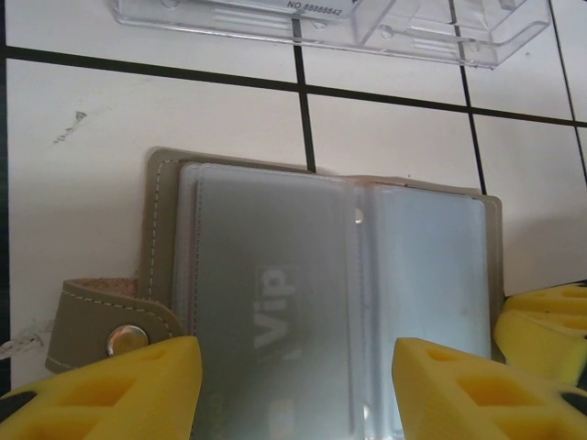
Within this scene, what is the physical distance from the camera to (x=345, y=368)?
4.89 inches

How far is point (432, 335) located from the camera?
5.63 inches

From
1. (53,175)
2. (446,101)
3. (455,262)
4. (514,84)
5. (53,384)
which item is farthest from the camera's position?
(514,84)

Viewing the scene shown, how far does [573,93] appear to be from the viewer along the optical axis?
237mm

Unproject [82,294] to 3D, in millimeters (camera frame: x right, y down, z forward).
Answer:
(-54, 19, 92)

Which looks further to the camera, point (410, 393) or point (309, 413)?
point (309, 413)

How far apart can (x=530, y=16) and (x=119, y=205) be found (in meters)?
0.268

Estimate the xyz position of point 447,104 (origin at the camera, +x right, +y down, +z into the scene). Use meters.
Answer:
(0.079, -0.059, 0.183)

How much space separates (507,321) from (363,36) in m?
0.141

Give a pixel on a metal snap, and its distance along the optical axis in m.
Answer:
(125, 340), 0.091 m

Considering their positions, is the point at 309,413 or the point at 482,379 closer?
the point at 482,379

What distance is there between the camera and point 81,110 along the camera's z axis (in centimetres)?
11.1

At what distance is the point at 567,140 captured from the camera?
225 mm

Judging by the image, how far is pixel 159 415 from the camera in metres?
0.068

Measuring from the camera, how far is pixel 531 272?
0.626 ft

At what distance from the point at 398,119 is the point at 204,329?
0.407 ft

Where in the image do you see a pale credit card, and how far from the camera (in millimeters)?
(276, 316), 117 millimeters

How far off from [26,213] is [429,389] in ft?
0.367

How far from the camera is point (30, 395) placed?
0.063 m
